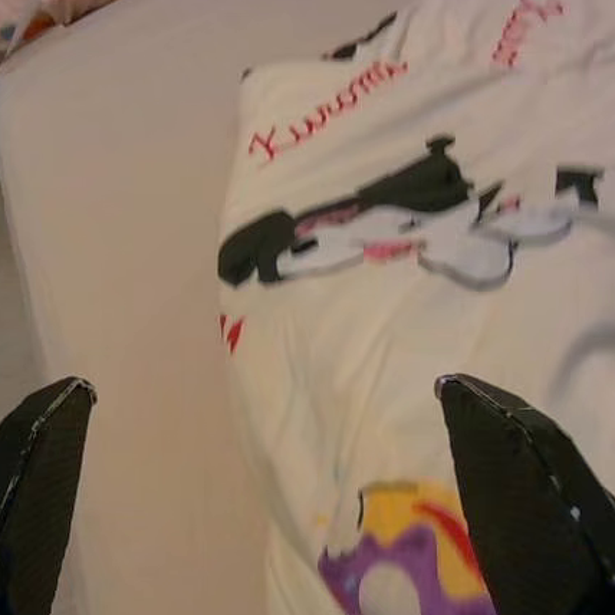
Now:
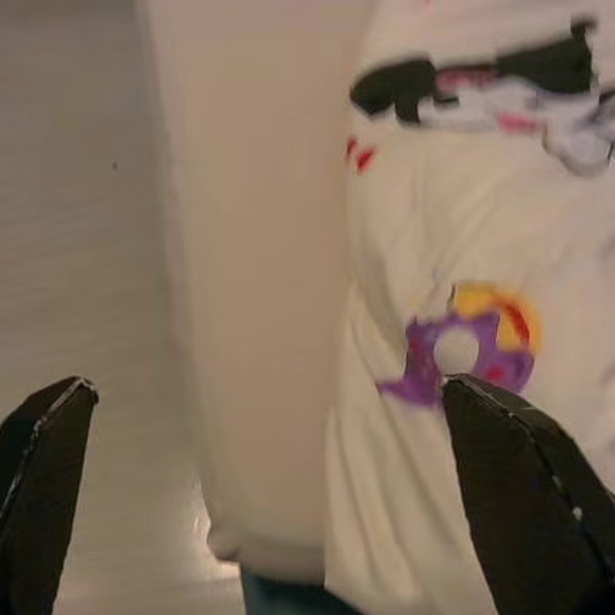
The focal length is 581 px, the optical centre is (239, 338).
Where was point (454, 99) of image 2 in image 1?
[313, 243]
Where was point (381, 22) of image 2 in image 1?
[232, 190]
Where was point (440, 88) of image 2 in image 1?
[299, 236]
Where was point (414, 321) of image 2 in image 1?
[325, 555]
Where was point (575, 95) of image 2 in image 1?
[452, 207]
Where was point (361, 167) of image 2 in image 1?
[233, 344]
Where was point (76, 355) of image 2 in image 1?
out of view
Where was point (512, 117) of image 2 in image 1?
[383, 246]
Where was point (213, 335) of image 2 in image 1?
[109, 605]
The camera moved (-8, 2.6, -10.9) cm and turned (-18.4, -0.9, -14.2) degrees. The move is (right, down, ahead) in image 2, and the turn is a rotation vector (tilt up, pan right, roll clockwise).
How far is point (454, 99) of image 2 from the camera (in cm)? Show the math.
Same point in image 1: (313, 243)
Lens distortion: small
Corrected for the turn = (313, 243) rotated by (18.4, 0.9, 14.2) degrees = (379, 61)
Disparity in x = 379 - 454 = -75 px
Pixels from centre = 379 - 239 = 140 px
Depth = (focal length * move right - pixels from centre * move ahead) / disparity = (581 * (-8) - 140 * (-10.9)) / (-75) = (-4648 - (-1526)) / (-75) = -3122 / (-75) = 41.6 cm
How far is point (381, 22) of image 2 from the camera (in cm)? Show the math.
Same point in image 1: (232, 190)
Lens distortion: small
Corrected for the turn = (232, 190) rotated by (18.4, 0.9, 14.2) degrees = (308, -28)
Disparity in x = 308 - 381 = -73 px
Pixels from centre = 308 - 239 = 69 px
Depth = (focal length * move right - pixels from centre * move ahead) / disparity = (581 * (-8) - 69 * (-10.9)) / (-73) = (-4648 - (-752.1)) / (-73) = -3895.9 / (-73) = 53.4 cm
